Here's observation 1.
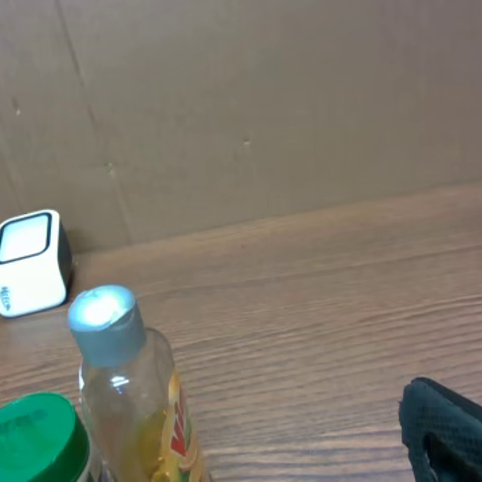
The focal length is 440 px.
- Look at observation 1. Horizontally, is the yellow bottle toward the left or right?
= left
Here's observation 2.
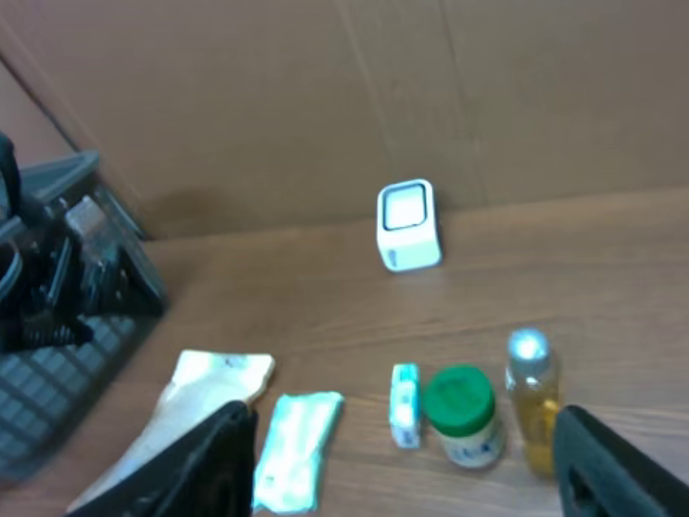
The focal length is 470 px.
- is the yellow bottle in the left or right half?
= right
